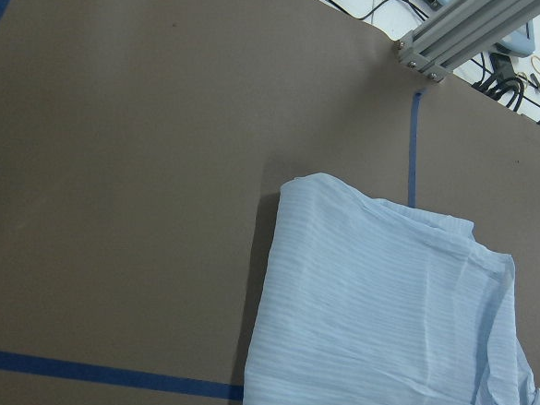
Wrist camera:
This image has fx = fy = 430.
Prompt: Give me the depth of the spot at pixel column 158, row 279. Answer in mm. Number only.
Response: 309

Prompt: How far off is the spot at pixel column 111, row 224 from whoever took this picture (mm)? Number only.
Response: 304

Prompt: Who is nearer to the camera, the spot at pixel column 224, row 395 or the spot at pixel column 524, row 375?
Response: spot at pixel column 224, row 395

Prompt: What distance separates the spot at pixel column 175, row 303 from the camera (mm)? Number only.
Response: 310

Prompt: Does the spot at pixel column 8, row 165 fall at a range of less than 100 mm from the camera?
Response: No.

Prompt: i need the depth for the spot at pixel column 124, row 379
Answer in mm. Number only.
Response: 282

